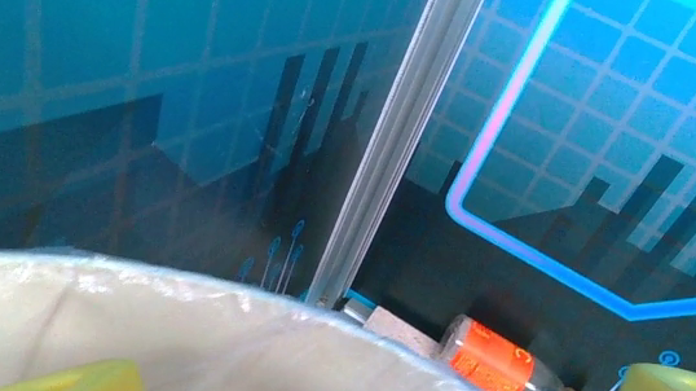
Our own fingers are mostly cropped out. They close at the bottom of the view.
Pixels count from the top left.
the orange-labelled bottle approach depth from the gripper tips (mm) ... 316
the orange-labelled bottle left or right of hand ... right
